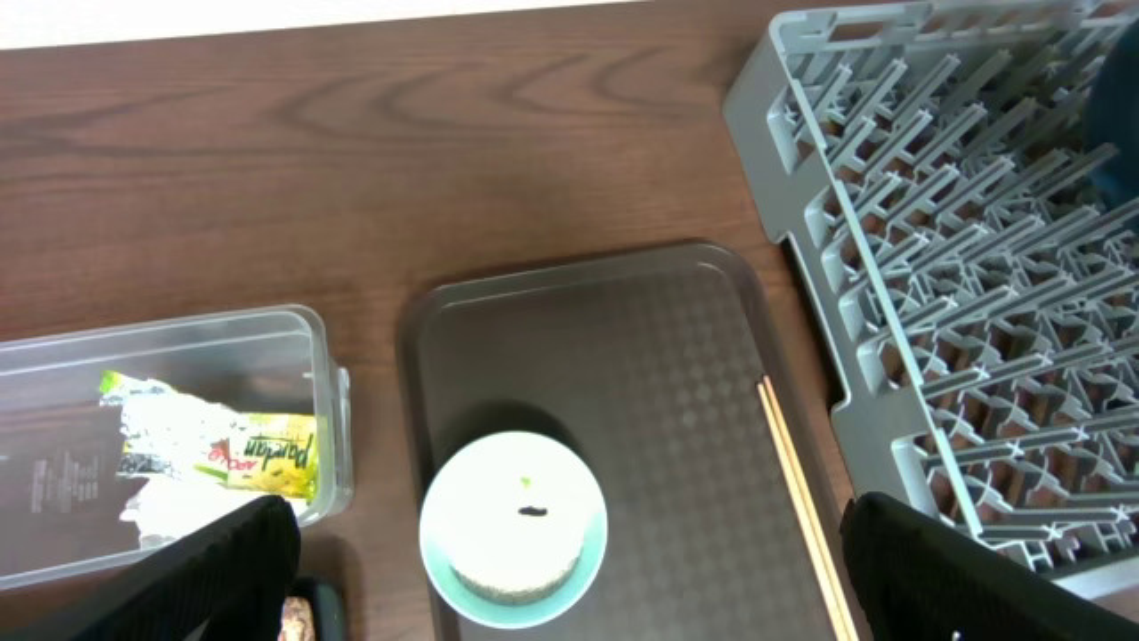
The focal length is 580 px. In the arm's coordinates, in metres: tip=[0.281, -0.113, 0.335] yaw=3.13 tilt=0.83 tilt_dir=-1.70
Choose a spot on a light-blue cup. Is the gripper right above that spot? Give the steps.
Light-blue cup: pixel (582, 572)
Going straight down, the gripper lands at: (511, 540)
Offset right in the picture ≈ 0.047 m
Offset up in the picture ≈ -0.019 m
Picture right, in the arm's axes = (cos(yaw), sin(yaw)) = (cos(3.13), sin(3.13)) = (-1.000, 0.012)
Picture up, in the arm's axes = (-sin(yaw), cos(yaw)) = (-0.012, -1.000)
Move = offset right · picture right + offset up · picture up = 0.047 · (-1.000, 0.012) + (-0.019) · (-0.012, -1.000) = (-0.047, 0.020) m
Target = tip + move = (0.281, -0.113) + (-0.047, 0.020) = (0.234, -0.093) m
Distance to move = √((-0.047)² + 0.020²) = 0.051 m
Lined up (within 0.02 m)? 0.051 ≥ 0.02, so no
